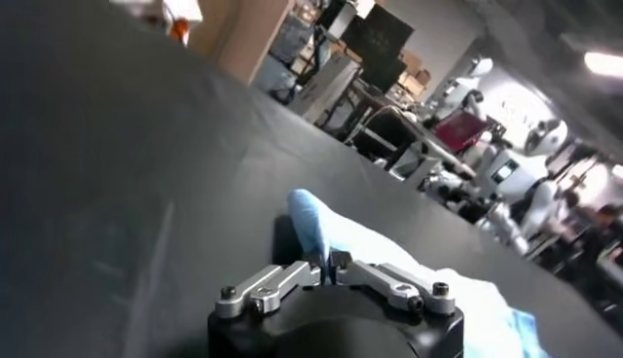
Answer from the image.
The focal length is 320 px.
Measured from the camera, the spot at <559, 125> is 170.2 centimeters away.
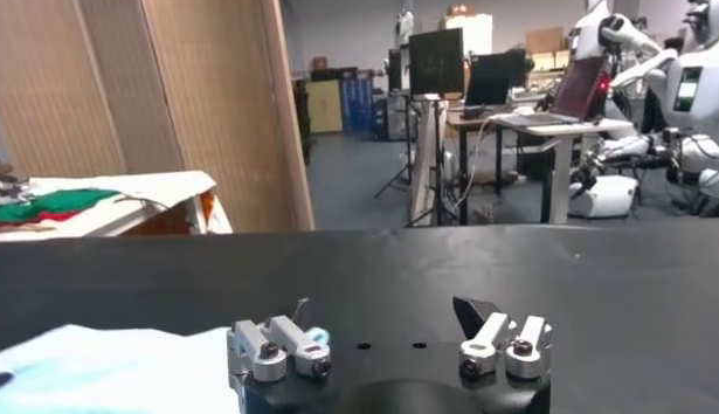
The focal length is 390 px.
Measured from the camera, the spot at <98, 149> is 209.3 centimeters away.
